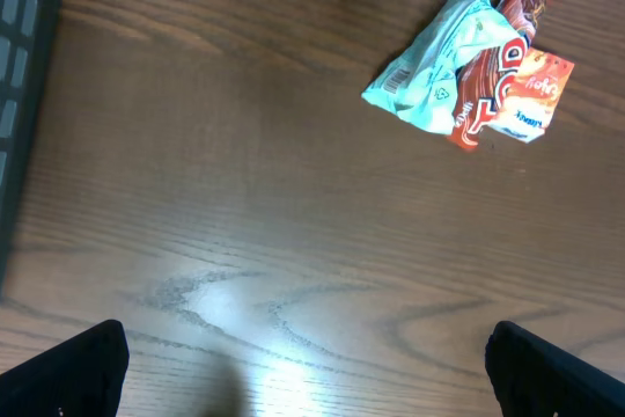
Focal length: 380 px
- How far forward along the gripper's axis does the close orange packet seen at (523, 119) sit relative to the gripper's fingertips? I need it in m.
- Approximately 0.246 meters.
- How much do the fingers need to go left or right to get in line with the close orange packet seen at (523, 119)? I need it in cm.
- About 18.3 centimeters right, I think.
